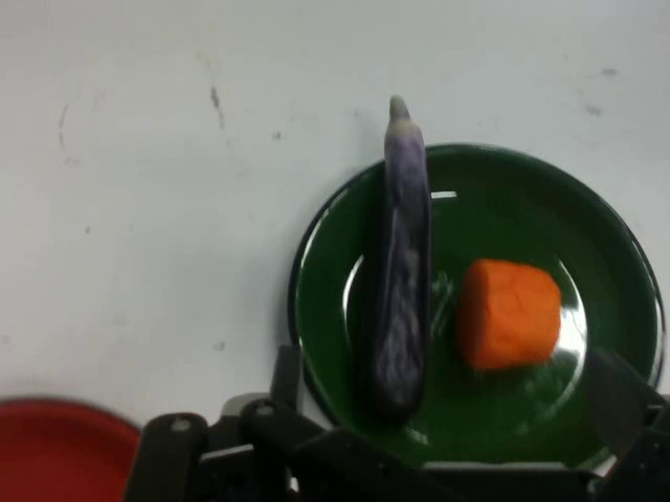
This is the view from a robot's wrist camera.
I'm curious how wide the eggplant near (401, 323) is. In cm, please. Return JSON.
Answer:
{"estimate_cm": 2.9}
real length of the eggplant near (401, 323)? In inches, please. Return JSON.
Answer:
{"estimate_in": 7.1}
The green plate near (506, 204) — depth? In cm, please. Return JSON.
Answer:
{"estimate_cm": 43.1}
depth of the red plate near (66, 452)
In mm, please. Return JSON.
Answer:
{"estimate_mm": 365}
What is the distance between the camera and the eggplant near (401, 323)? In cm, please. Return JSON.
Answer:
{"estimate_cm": 36.5}
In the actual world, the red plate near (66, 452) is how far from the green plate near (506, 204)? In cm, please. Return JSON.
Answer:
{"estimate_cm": 31.4}
